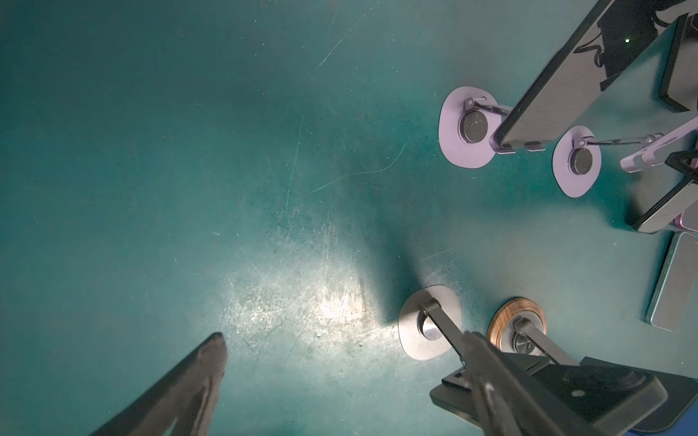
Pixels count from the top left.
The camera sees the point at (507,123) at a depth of 0.198 m.
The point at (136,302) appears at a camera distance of 0.205 m.
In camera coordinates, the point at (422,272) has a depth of 0.273 m.
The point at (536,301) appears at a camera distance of 0.322 m.
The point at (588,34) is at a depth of 0.144 m.
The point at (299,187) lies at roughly 0.231 m from the camera.
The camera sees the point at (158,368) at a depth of 0.215 m.
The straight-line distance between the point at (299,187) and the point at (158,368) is 0.194 m.
